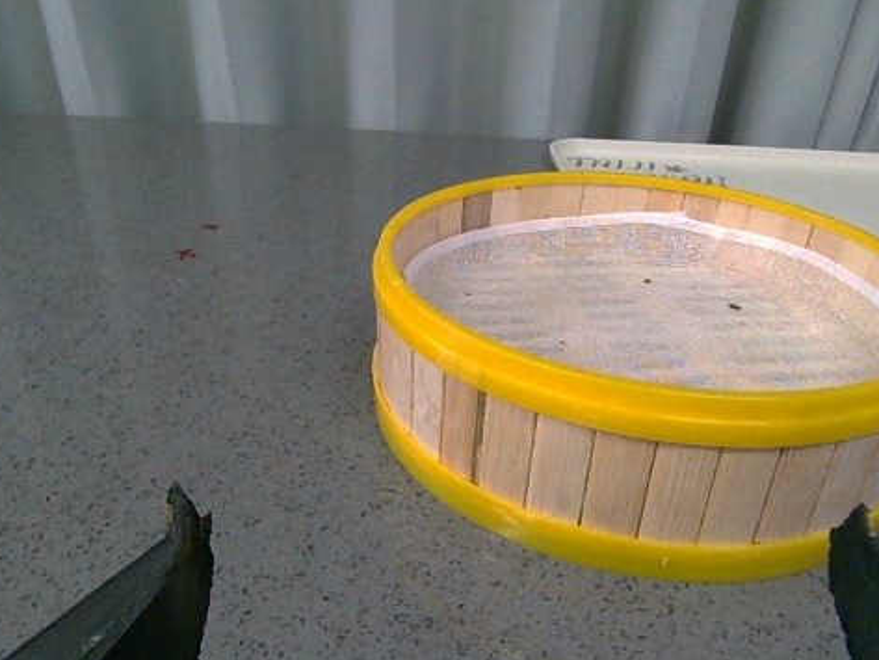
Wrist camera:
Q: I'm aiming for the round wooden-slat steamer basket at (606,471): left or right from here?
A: right
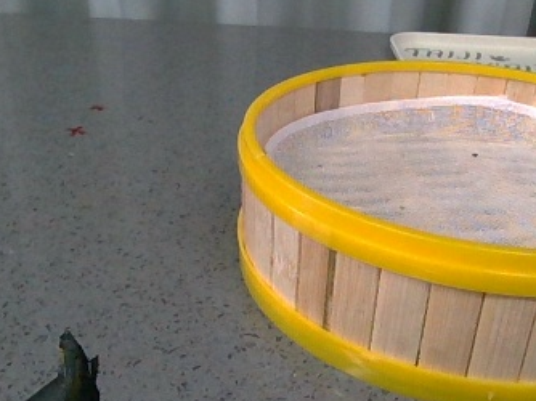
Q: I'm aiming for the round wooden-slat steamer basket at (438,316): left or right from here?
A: right
